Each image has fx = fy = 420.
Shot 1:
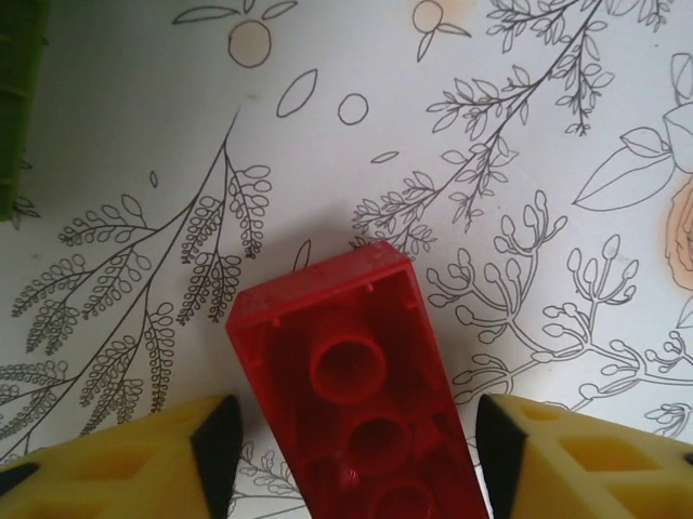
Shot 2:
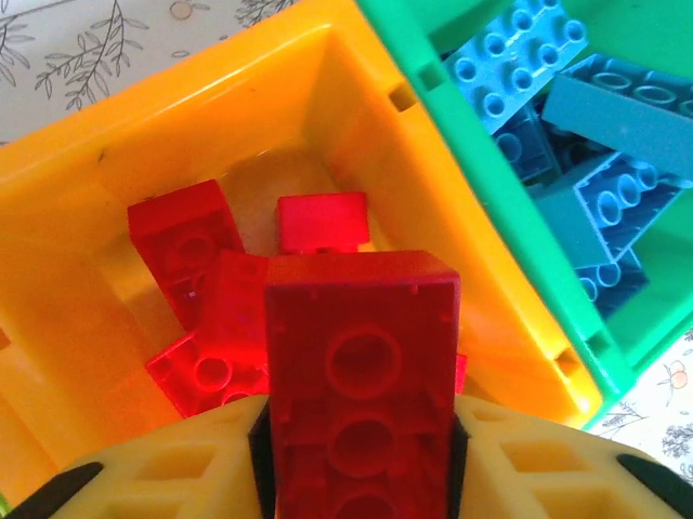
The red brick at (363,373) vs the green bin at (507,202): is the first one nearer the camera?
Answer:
Yes
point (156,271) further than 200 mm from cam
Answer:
No
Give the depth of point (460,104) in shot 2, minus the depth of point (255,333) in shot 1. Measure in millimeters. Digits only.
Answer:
39
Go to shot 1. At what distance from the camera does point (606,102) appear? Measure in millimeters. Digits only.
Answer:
91
